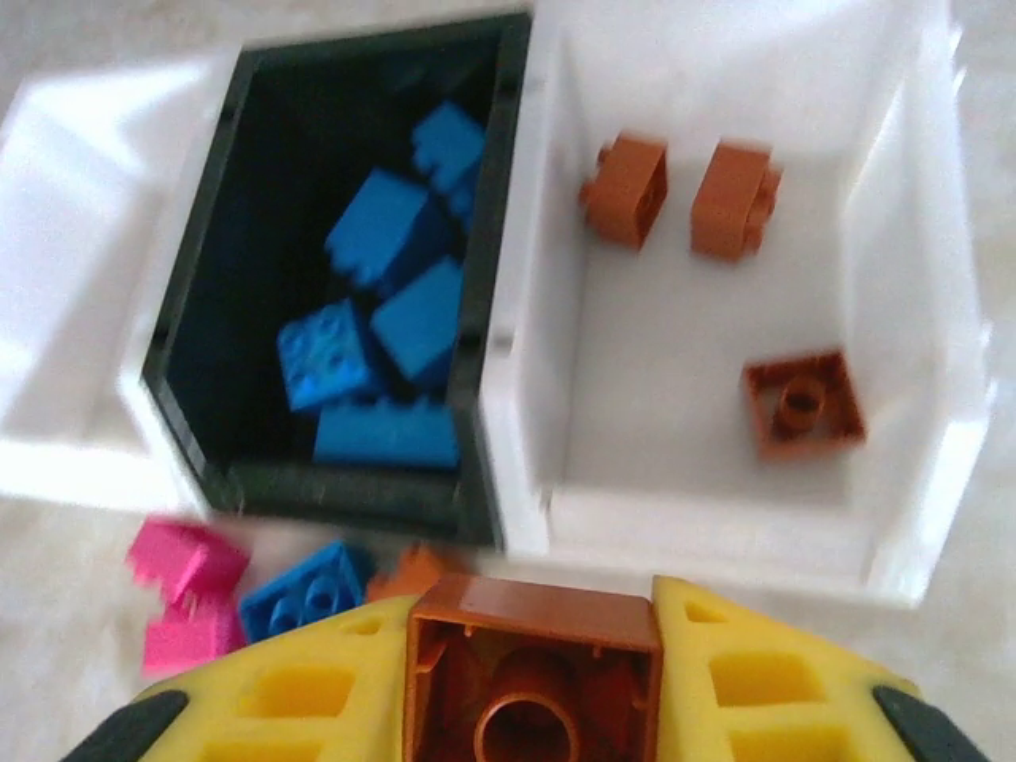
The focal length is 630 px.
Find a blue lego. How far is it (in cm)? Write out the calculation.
Position in the image: (326, 586)
Endpoints: (241, 613), (372, 565)
Span in the image = √((372 − 241)² + (613 − 565)²) = 140 px
Real span ≈ 5.2 cm
Depth = focal length × real span ÷ span in the image = 630 × 5.2 ÷ 140 = 23.4 cm
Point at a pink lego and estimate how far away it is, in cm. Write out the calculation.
Position in the image: (192, 562)
Endpoints: (136, 536), (233, 592)
Span in the image = √((233 − 136)² + (592 − 536)²) = 112 px
Real span ≈ 4.4 cm
Depth = focal length × real span ÷ span in the image = 630 × 4.4 ÷ 112 = 24.8 cm
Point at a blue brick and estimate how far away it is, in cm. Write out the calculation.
Position in the image: (386, 432)
Endpoints: (386, 400), (386, 464)
Span in the image = 464 − 400 = 64 px
Real span ≈ 2.5 cm
Depth = focal length × real span ÷ span in the image = 630 × 2.5 ÷ 64 = 24.6 cm
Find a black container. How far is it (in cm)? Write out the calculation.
Position in the image: (315, 111)
Endpoints: (318, 520), (345, 38)
Span in the image = √((345 − 318)² + (520 − 38)²) = 483 px
Real span ≈ 17.9 cm
Depth = focal length × real span ÷ span in the image = 630 × 17.9 ÷ 483 = 23.3 cm
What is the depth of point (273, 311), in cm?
25.6
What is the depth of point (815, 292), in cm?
23.2
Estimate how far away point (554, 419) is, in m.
0.216
